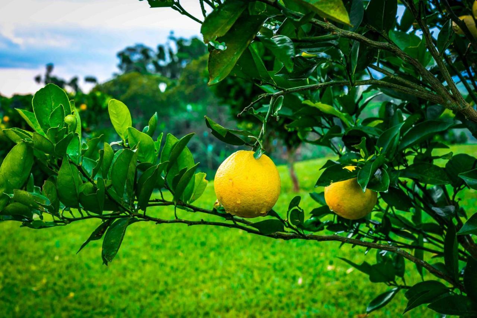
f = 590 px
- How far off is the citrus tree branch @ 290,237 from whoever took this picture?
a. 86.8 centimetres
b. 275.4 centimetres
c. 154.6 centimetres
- a. 86.8 centimetres
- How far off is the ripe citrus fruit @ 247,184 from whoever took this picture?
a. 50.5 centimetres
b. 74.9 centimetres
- b. 74.9 centimetres
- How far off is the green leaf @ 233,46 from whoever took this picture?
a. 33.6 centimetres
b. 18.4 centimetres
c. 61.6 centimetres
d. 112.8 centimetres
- c. 61.6 centimetres
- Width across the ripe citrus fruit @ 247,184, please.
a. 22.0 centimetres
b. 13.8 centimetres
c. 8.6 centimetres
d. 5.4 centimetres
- c. 8.6 centimetres
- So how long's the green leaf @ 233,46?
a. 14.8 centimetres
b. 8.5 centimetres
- b. 8.5 centimetres
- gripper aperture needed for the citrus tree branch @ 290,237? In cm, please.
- 0.9 centimetres
